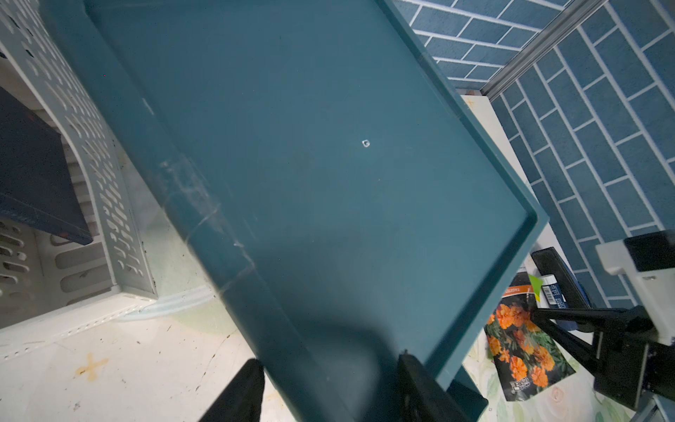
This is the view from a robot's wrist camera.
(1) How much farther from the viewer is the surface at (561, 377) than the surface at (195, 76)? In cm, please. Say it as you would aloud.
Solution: twenty-three centimetres
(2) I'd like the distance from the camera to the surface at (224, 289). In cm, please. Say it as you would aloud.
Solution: eight centimetres
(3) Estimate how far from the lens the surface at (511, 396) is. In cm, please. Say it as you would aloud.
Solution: thirty-two centimetres
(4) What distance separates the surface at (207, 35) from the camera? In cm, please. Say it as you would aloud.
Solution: eleven centimetres
